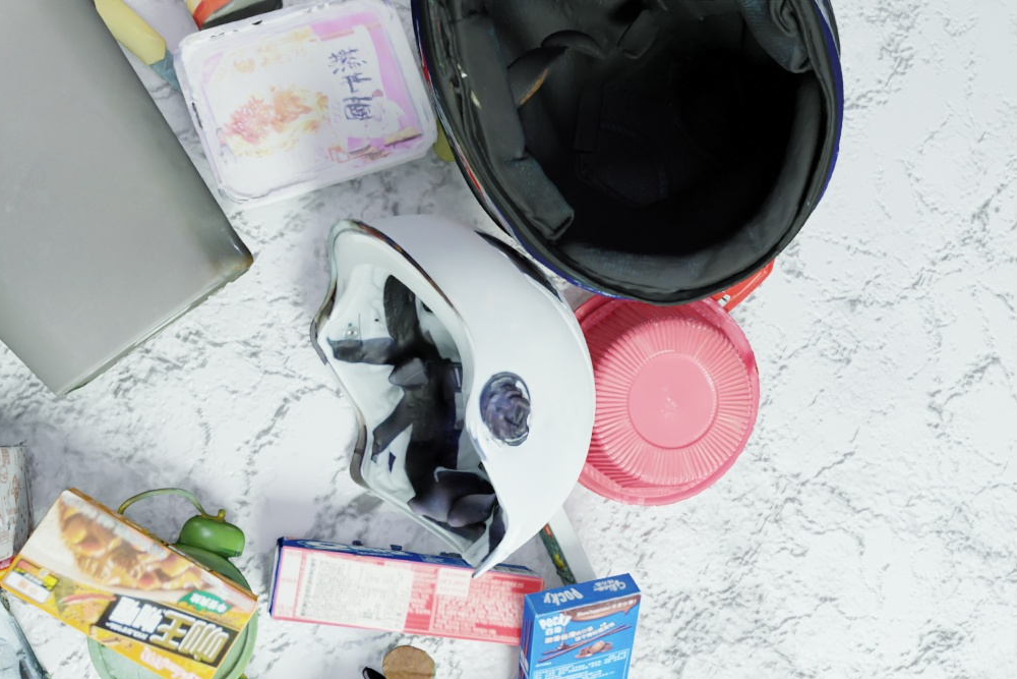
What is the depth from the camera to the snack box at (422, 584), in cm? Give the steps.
Opposite edges: (275, 560), (541, 590)
True size across the view ≈ 20.7 cm
Size in pixels = √((541 − 275)² + (590 − 560)²) = 268 px
Focal length ≈ 930 px
Distance from the camera = focal length × true size / size in pixels = 930 × 20.7 / 268 = 71.8 cm
